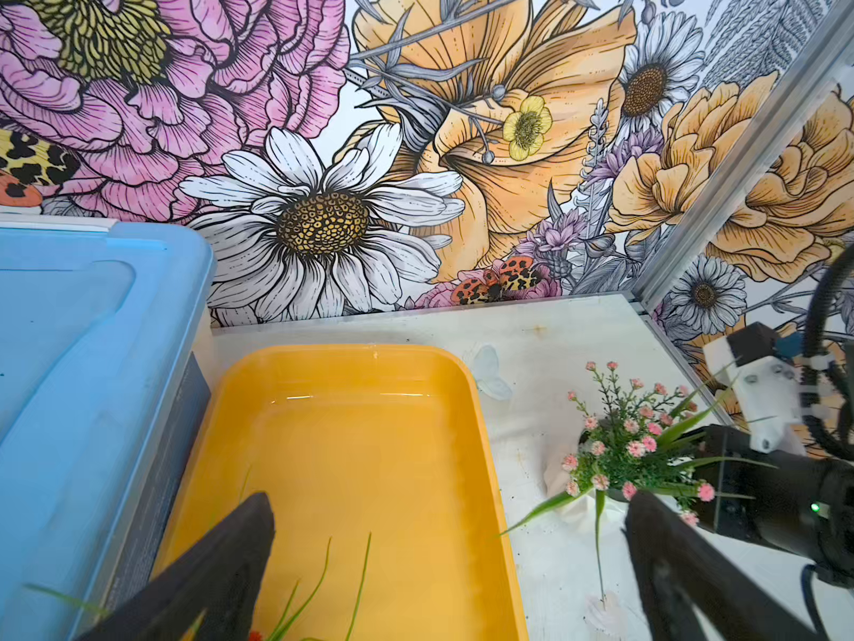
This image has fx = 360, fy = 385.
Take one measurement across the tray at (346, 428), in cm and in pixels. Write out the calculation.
Actual span ≈ 25.1 cm
Edges: (178, 494), (499, 491)
Span in pixels = √((499 − 178)² + (494 − 491)²) = 321 px
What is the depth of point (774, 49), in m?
0.425
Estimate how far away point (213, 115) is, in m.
0.318
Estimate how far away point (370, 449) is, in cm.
38.6
